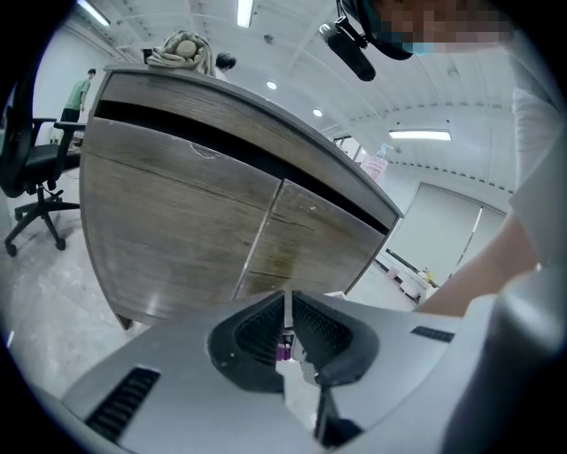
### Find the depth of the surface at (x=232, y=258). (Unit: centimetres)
about 24.1 centimetres

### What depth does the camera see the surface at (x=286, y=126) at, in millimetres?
about 171 millimetres

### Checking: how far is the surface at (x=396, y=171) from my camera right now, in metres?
about 3.184 metres

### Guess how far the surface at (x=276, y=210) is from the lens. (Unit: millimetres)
about 229 millimetres

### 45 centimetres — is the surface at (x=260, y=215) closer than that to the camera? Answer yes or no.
yes

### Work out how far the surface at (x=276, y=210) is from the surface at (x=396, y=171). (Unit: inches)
about 187.4 inches

